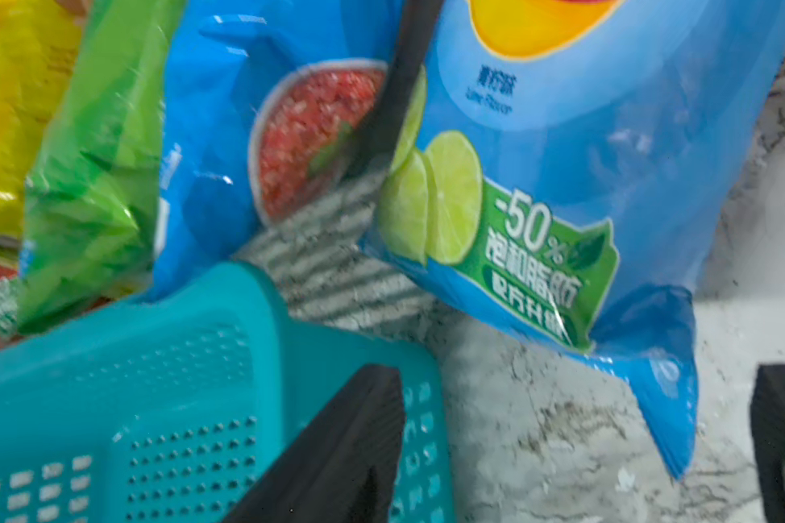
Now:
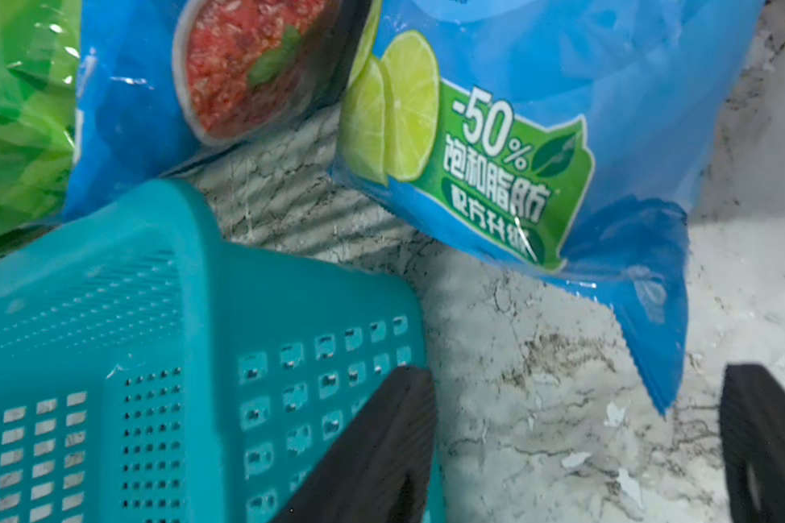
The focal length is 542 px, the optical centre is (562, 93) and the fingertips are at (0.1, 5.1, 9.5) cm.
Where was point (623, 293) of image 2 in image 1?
[639, 369]
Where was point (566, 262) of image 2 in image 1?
[595, 344]
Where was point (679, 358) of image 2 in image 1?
[691, 430]
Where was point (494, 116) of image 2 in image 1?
[534, 216]
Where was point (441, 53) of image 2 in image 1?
[483, 155]
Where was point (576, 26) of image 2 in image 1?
[605, 142]
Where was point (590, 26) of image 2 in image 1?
[617, 144]
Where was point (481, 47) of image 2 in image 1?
[522, 155]
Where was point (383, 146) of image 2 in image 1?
[425, 231]
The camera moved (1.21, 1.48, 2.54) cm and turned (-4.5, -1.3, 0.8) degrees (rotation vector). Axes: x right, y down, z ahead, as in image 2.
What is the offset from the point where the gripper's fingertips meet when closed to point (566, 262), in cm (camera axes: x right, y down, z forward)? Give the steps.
Same point in image 1: (595, 344)
Lens distortion: small
Without the rotation = (595, 344) rotated by (4.5, 1.3, -0.8) degrees = (609, 294)
Shift in x = 609 - 566 = 43 px
Pixels from centre = 609 - 562 = 47 px
Depth = (focal length × move right - pixels from centre × move ahead) / shift = (542 × 1.21 - 47 × 2.54) / 43 = (655.82 - 119.38) / 43 = 536.44 / 43 = 12.5 cm
Right of the camera ≈ 0.1 cm
Down from the camera ≈ 3.6 cm
From the fingertips = (right, down, depth) - fingertips = (0.1, 3.6, 12.5) - (0.1, 5.1, 9.5) = (0.0, -1.5, 3.0) cm
Would closing now pinch that exact spot? no
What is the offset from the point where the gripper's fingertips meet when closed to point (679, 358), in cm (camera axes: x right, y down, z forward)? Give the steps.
Same point in image 1: (691, 430)
Lens distortion: small
Without the rotation = (691, 430) rotated by (4.5, 1.3, -0.8) degrees = (702, 373)
Shift in x = 702 - 679 = 23 px
Pixels from centre = 702 - 562 = 140 px
Depth = (focal length × move right - pixels from centre × move ahead) / shift = (542 × 1.21 - 140 × 2.54) / 23 = (655.82 - 355.6) / 23 = 300.22 / 23 = 13.1 cm
Right of the camera ≈ 2.8 cm
Down from the camera ≈ 5.9 cm
From the fingertips = (right, down, depth) - fingertips = (2.8, 5.9, 13.1) - (0.1, 5.1, 9.5) = (2.7, 0.8, 3.6) cm
Would closing now pinch that exact spot? no
